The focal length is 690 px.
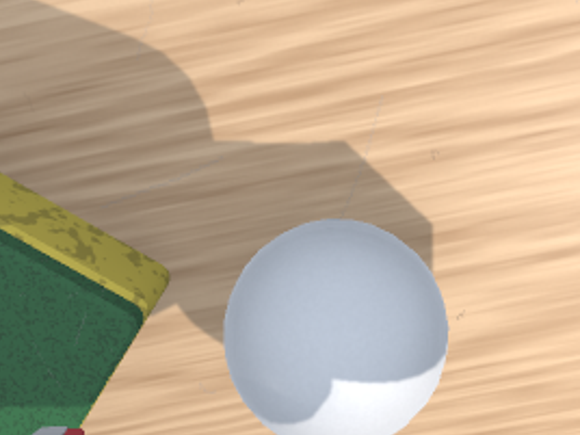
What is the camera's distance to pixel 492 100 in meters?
0.140

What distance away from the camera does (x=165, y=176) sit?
0.152 meters

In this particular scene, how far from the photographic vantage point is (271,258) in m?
0.126

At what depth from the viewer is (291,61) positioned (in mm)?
142
